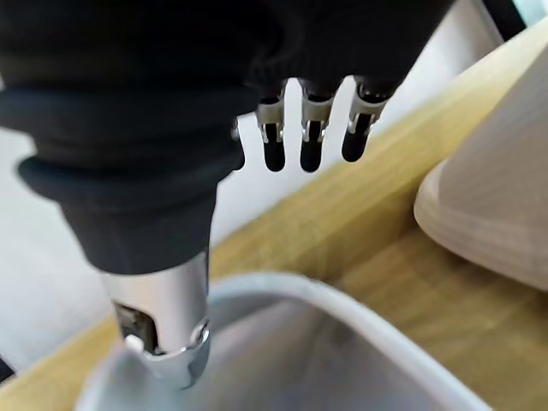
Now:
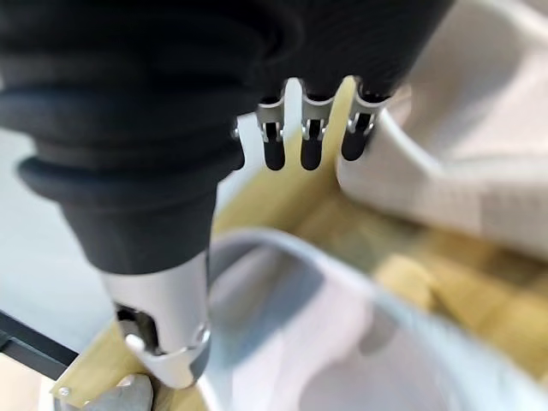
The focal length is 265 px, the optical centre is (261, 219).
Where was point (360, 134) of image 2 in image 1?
on the gripper
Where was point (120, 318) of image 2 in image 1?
on the gripper
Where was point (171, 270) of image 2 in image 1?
on the gripper
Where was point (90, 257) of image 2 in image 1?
on the gripper
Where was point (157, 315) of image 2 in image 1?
on the gripper
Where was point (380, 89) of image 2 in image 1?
on the gripper
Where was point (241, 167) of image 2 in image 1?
on the gripper
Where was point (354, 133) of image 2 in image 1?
on the gripper
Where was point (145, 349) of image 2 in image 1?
on the gripper
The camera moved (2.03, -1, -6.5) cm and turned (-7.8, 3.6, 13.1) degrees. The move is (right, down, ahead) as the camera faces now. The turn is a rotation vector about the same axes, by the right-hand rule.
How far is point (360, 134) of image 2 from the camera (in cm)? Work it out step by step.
In image 1: it moves with the camera, so can't triangulate
Depth by eye ≈ 13.7 cm
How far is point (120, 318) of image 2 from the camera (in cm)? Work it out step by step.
In image 1: it moves with the camera, so can't triangulate
Depth by eye ≈ 6.8 cm
